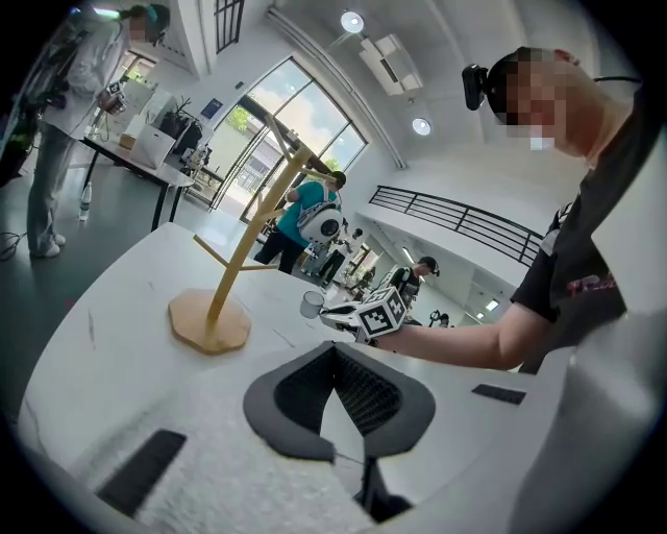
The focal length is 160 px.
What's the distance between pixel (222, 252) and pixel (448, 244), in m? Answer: I get 3.950 m.
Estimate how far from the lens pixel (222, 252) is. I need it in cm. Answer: About 48.1 cm.
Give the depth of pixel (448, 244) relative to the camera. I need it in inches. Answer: Around 120.5 in.
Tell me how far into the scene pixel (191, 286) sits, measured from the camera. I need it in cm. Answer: It's 27.1 cm away.
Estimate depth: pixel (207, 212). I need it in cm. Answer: Roughly 281.2 cm.
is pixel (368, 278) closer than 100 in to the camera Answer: No
